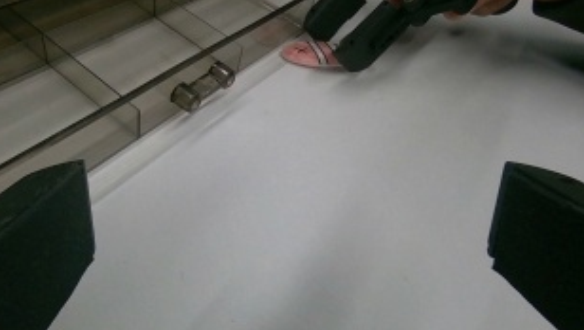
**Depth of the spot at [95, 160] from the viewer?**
About 164 millimetres

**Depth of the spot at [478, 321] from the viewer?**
About 168 millimetres

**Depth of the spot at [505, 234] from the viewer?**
About 81 millimetres

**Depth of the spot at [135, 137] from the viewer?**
About 178 millimetres

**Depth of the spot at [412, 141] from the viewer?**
About 226 millimetres

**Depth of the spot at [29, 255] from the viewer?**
About 66 millimetres

